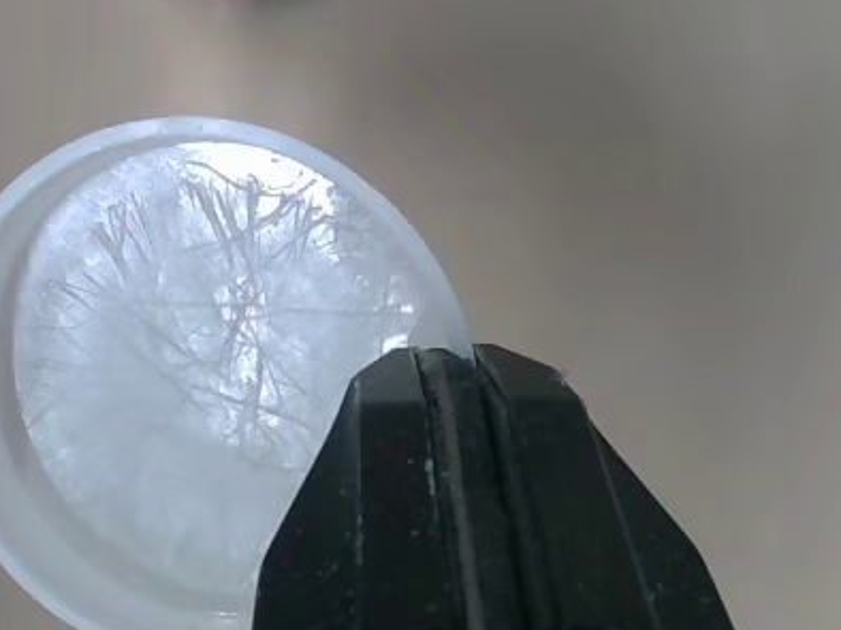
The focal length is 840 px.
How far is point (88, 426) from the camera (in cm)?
11.1
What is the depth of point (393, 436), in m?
0.071
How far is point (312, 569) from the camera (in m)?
0.062
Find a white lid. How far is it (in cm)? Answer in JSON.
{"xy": [167, 304], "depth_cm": 11.0}
